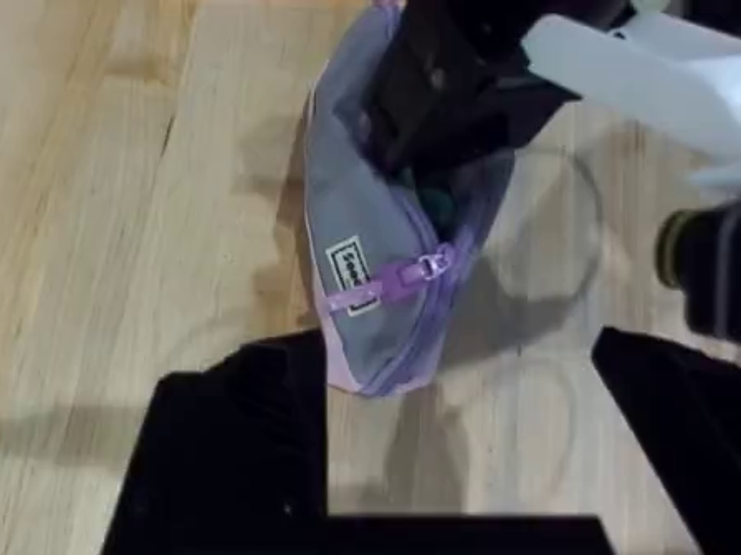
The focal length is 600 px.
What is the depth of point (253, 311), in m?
0.36
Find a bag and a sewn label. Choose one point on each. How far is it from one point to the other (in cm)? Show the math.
Bag: at (389, 275), depth ≈ 30.2 cm
Sewn label: at (346, 255), depth ≈ 32.4 cm
Difference across the image ≈ 2.4 cm
Depth difference = 32.4 - 30.2 = 2.2 cm
Straight-line distance = sqrt(difference across the image^2 + depth difference^2) = sqrt(2.4^2 + 2.2^2) = 3.3 cm
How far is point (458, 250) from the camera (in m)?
0.30
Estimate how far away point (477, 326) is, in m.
0.39
